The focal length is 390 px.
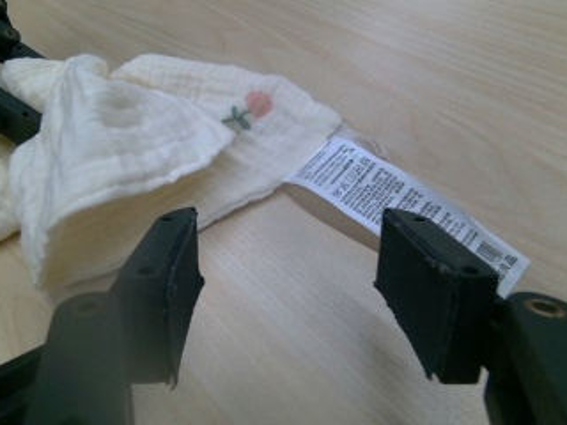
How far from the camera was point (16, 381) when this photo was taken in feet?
0.189

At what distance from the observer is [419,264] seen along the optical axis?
8.3cm

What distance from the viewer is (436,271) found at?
76 millimetres

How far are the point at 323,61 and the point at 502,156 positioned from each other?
0.103m

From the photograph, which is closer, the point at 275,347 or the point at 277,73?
the point at 275,347

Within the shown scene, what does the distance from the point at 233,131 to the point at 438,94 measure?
99 mm

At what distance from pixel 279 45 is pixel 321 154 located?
92 mm

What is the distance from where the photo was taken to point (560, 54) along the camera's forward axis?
0.191 metres

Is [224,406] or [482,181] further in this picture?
[482,181]

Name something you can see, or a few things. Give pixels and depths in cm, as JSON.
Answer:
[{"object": "small embroidered flower", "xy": [250, 107], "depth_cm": 19.9}]

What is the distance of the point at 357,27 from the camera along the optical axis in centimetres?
22.6

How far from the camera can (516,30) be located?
20.5 cm

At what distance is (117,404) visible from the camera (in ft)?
0.150

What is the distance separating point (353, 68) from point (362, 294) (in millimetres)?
126

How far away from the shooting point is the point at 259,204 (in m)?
0.165

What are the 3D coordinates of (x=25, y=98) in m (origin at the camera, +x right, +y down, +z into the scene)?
(-0.128, -0.057, 0.181)

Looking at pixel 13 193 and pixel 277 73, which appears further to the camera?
pixel 277 73

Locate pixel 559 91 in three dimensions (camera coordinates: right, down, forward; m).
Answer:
(0.121, -0.054, 0.179)
